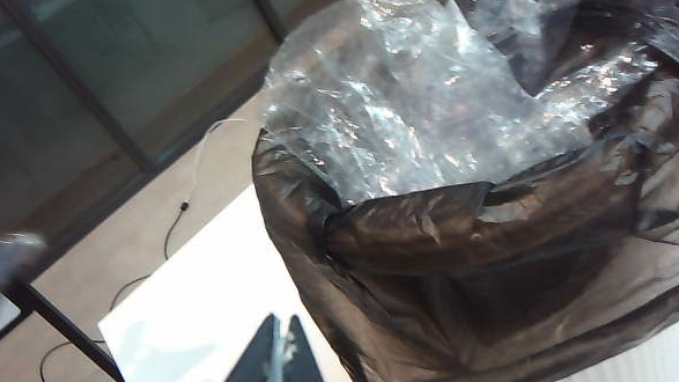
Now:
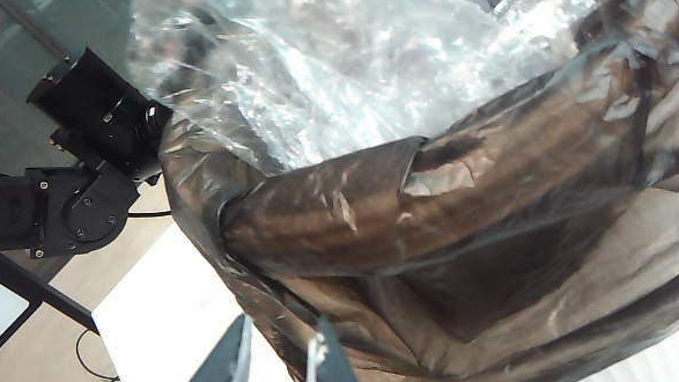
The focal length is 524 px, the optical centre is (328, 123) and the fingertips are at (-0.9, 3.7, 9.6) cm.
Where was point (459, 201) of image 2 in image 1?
[515, 229]
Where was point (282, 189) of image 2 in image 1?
[380, 209]
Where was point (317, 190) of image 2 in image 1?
[409, 212]
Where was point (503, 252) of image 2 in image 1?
[530, 275]
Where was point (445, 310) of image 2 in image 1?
[480, 317]
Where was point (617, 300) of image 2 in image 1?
[609, 316]
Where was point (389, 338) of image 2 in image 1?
[436, 334]
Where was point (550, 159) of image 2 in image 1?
[578, 206]
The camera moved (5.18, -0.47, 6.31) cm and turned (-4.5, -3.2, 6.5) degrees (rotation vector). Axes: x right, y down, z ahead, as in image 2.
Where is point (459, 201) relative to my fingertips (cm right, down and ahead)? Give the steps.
In image 1: (515, 229)
Lens distortion: small
With the camera's turn undone = (515, 229) rotated by (4.5, 3.2, -6.5) degrees = (555, 165)
Shift in x = 555 − 459 = 96 px
Pixels from centre = 555 − 328 = 227 px
Depth = (focal length × move right − pixels from centre × move ahead) ÷ shift = (524 × 5.18 − 227 × 6.31) ÷ 96 = (2714.32 − 1432.37) ÷ 96 = 1281.95 ÷ 96 = 13.4 cm
Right of the camera = (x − centre x) × depth ÷ focal length = (459 − 328) × 13.4 ÷ 524 = 3.4 cm
Down from the camera = (y − centre y) × depth ÷ focal length = (201 − 123) × 13.4 ÷ 524 = 2.0 cm
From the fingertips = (right, down, depth) − fingertips = (3.4, 2.0, 13.4) − (-0.9, 3.7, 9.6) = (4.3, -1.7, 3.8) cm
Between the fingers? no
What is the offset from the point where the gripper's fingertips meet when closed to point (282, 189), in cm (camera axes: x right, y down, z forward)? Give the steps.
In image 1: (380, 209)
Lens distortion: small
With the camera's turn undone = (380, 209) rotated by (4.5, 3.2, -6.5) degrees = (416, 160)
Shift in x = 416 − 282 = 134 px
Pixels from centre = 416 − 328 = 88 px
Depth = (focal length × move right − pixels from centre × move ahead) ÷ shift = (524 × 5.18 − 88 × 6.31) ÷ 134 = (2714.32 − 555.28) ÷ 134 = 2159.04 ÷ 134 = 16.1 cm
Right of the camera = (x − centre x) × depth ÷ focal length = (282 − 328) × 16.1 ÷ 524 = -1.4 cm
Down from the camera = (y − centre y) × depth ÷ focal length = (189 − 123) × 16.1 ÷ 524 = 2.0 cm
From the fingertips = (right, down, depth) − fingertips = (-1.4, 2.0, 16.1) − (-0.9, 3.7, 9.6) = (-0.5, -1.7, 6.5) cm
Between the fingers? no
